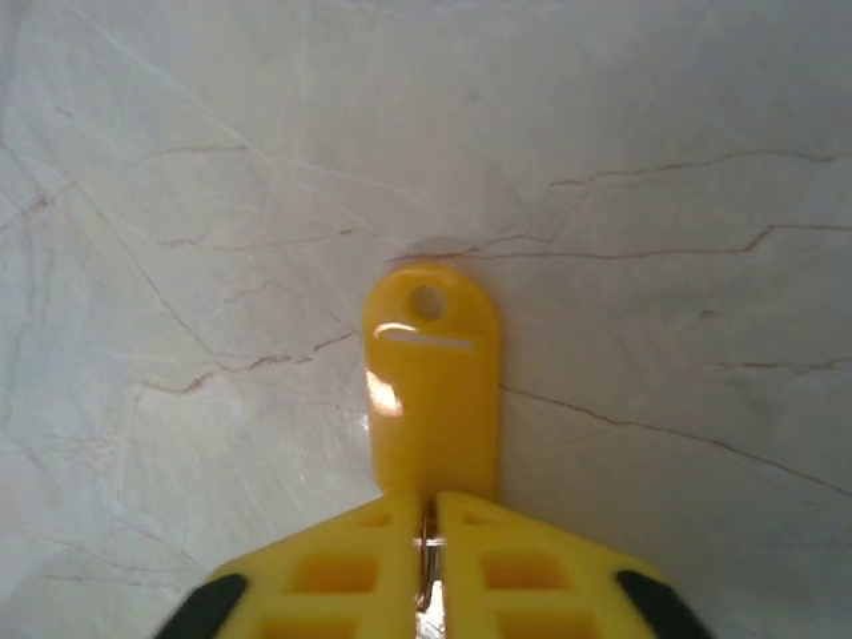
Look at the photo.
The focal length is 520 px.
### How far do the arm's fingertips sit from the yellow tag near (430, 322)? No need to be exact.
Roughly 0.04 meters.

